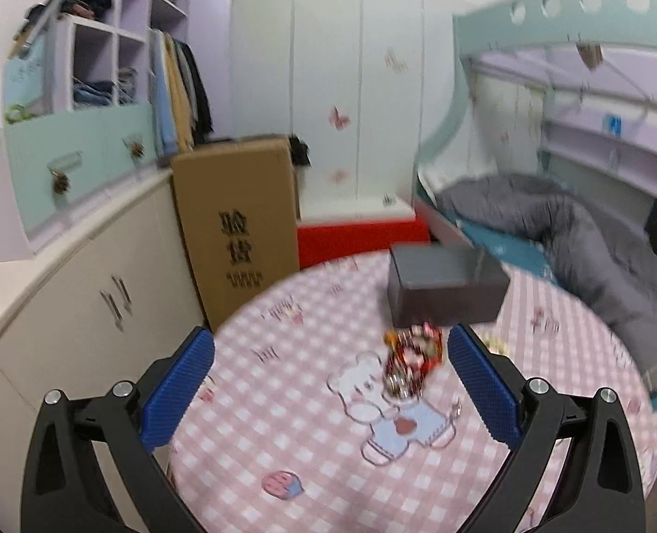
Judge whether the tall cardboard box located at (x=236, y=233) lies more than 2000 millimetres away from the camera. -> No
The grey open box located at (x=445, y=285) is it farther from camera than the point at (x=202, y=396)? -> Yes
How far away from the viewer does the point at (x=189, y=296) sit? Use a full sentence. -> In this image, the depth of the point at (x=189, y=296) is roughly 1093 millimetres.
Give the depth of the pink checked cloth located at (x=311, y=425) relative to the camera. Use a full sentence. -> The image puts the pink checked cloth located at (x=311, y=425) at a depth of 232 millimetres.
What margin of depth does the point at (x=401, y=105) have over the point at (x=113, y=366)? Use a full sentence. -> The depth of the point at (x=401, y=105) exceeds that of the point at (x=113, y=366) by 967 millimetres.
